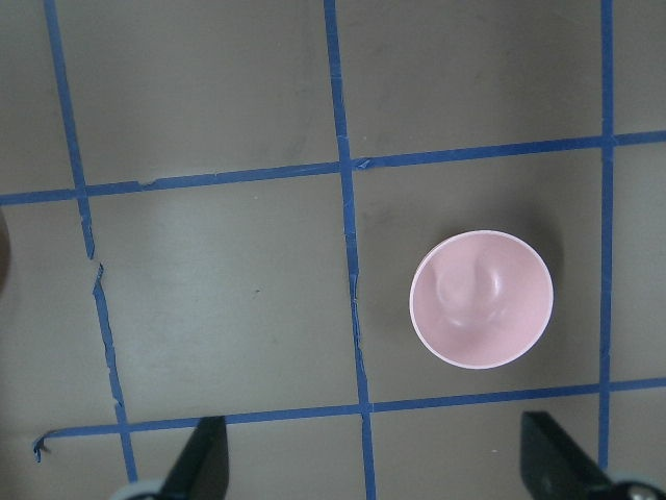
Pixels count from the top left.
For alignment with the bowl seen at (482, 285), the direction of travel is right.
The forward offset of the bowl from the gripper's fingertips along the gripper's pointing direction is 29.6 centimeters.
